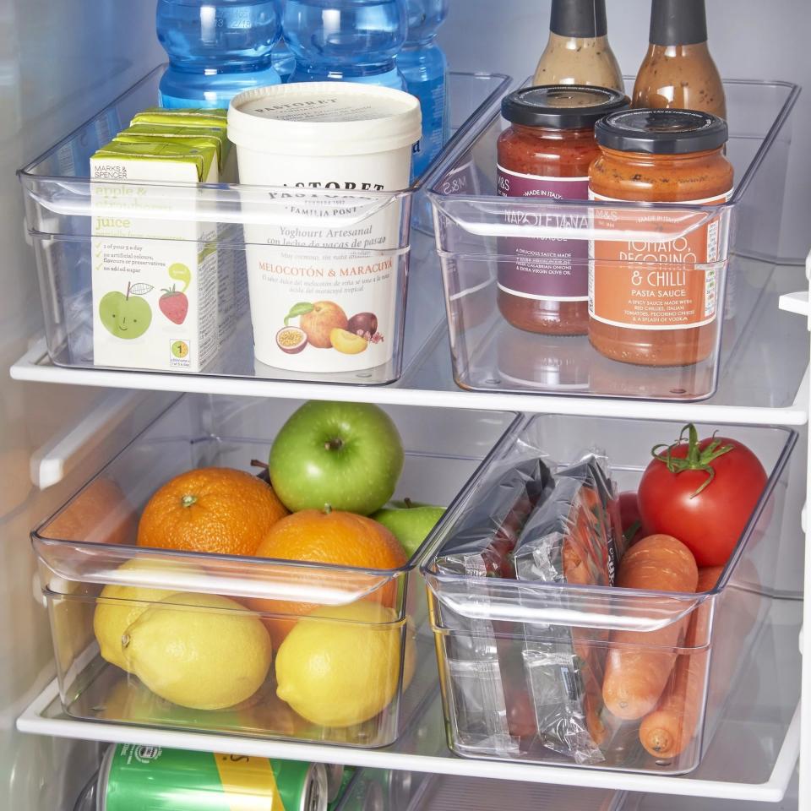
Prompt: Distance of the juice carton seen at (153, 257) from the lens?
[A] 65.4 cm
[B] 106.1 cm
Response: [B] 106.1 cm

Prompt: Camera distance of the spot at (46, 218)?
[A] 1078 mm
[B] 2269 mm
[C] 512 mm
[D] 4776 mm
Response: [A] 1078 mm

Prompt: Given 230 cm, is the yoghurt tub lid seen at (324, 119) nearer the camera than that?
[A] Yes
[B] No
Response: [A] Yes

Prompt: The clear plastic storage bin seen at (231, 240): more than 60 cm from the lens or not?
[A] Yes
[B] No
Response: [A] Yes

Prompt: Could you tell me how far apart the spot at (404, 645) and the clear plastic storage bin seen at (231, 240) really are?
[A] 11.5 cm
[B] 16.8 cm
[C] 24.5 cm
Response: [C] 24.5 cm

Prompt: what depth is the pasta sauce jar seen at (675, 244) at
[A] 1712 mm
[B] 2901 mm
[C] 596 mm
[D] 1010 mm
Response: [D] 1010 mm

